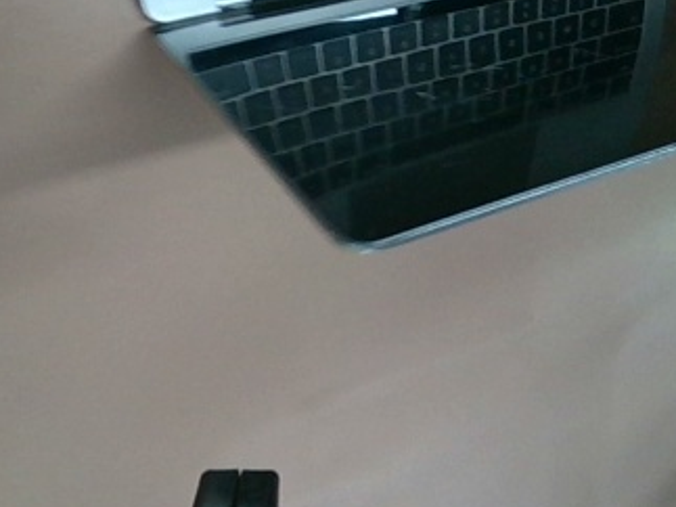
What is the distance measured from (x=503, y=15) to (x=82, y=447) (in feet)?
1.072

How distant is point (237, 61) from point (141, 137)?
0.304ft

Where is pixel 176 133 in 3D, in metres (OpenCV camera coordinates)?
(-0.080, -0.059, 0.393)

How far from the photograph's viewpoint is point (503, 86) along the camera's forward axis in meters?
0.273

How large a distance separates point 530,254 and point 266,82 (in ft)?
0.994

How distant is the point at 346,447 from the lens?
0.563 m

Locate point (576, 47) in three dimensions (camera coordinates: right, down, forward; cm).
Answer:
(8.7, -7.6, 29.9)

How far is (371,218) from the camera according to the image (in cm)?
21.0

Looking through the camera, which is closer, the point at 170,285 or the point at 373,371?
the point at 170,285

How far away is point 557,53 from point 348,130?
0.093 m

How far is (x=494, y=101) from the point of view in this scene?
26.3 centimetres

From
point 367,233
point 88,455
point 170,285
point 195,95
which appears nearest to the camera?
point 367,233

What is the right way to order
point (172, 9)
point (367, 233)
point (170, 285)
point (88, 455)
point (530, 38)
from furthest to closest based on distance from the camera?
point (88, 455), point (170, 285), point (172, 9), point (530, 38), point (367, 233)

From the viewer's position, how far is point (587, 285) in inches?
23.23

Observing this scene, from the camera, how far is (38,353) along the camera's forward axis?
0.420 m

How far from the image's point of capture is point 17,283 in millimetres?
395

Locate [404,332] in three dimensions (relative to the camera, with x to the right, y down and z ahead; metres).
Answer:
(0.043, 0.050, 0.531)

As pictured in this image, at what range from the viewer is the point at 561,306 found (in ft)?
1.932

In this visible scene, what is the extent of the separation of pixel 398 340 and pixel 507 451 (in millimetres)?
177

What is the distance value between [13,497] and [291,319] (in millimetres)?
189

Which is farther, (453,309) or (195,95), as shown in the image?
(453,309)

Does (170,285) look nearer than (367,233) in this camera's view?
No

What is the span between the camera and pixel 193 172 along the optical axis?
1.339ft
